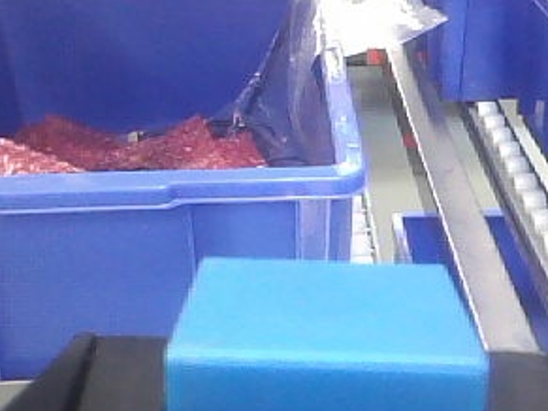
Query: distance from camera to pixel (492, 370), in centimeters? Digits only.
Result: 10.9
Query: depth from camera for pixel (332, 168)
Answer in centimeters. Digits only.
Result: 56.0
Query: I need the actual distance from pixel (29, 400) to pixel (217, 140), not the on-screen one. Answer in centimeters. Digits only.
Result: 75.0
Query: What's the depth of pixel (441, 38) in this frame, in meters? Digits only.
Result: 1.033
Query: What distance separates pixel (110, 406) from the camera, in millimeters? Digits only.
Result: 104
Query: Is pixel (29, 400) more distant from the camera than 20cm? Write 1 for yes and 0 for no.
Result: 0
